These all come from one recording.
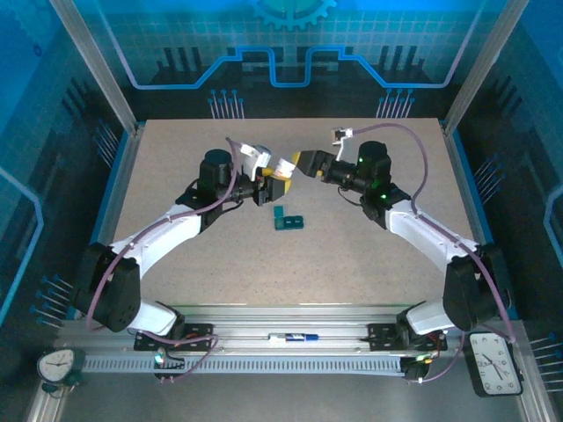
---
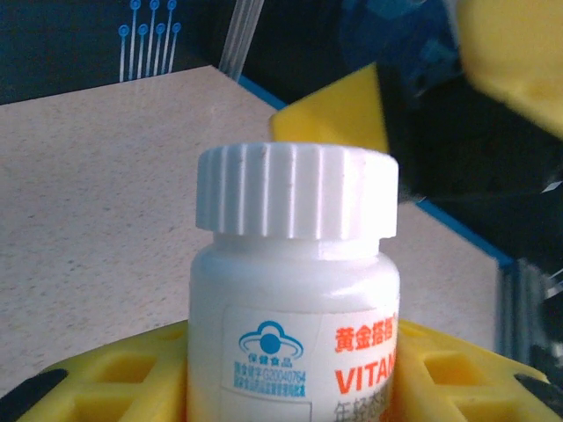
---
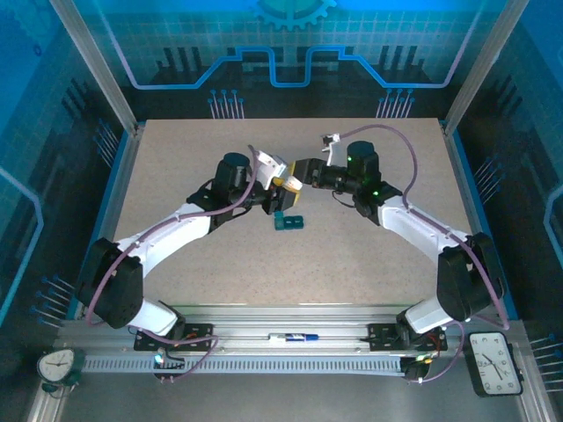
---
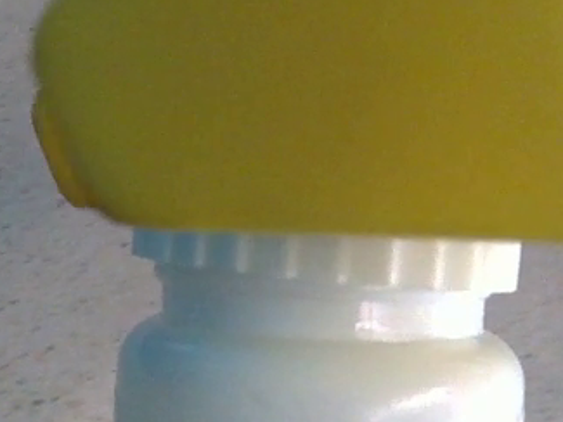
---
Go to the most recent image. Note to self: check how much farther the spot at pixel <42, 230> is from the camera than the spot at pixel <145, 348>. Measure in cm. I'd say 29.6 centimeters.
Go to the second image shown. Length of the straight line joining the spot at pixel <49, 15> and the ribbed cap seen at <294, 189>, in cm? approx 53.2 centimeters
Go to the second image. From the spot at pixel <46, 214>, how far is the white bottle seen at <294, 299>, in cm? 39.3 centimeters or so.
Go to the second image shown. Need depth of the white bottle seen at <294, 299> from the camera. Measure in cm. Maybe 5.2 centimeters.
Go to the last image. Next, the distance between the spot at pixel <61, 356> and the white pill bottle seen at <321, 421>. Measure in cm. About 28.7 centimeters.
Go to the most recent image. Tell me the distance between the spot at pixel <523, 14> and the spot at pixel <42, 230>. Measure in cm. Somewhere around 35.9 centimeters.
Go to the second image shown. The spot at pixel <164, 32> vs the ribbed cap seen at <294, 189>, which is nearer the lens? Pretty sure it's the ribbed cap seen at <294, 189>.
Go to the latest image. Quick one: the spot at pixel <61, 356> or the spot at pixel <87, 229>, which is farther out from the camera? The spot at pixel <87, 229>.
